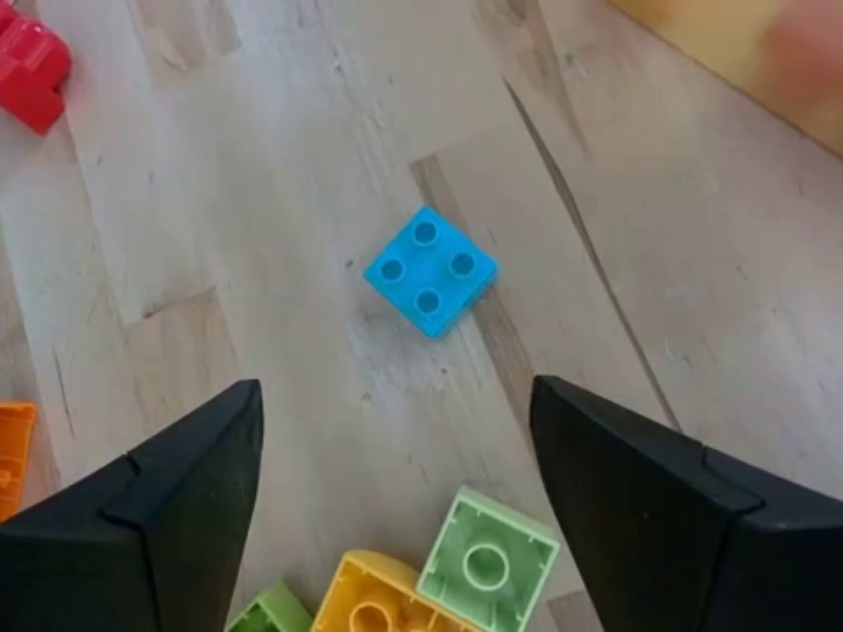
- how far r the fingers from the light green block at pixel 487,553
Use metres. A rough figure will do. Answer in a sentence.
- Measured from the fingertips, the light green block at pixel 487,553 is 0.09 metres away.
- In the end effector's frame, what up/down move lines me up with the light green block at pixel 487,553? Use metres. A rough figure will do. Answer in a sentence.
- The TCP, moving up or down in the gripper frame to center on the light green block at pixel 487,553, needs to go 0.07 metres down.
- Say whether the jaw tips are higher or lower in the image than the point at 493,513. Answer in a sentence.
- In the image, the jaw tips appear higher than the point at 493,513.
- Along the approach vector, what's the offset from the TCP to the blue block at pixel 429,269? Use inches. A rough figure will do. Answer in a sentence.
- Measured along the approach axis, the fingertips are short of the blue block at pixel 429,269 by 3 inches.
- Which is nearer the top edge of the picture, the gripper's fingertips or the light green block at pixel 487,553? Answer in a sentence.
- The gripper's fingertips are closer to the top edge than the light green block at pixel 487,553.
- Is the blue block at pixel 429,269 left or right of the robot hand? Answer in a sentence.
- To center on the blue block at pixel 429,269, the arm must translate right.
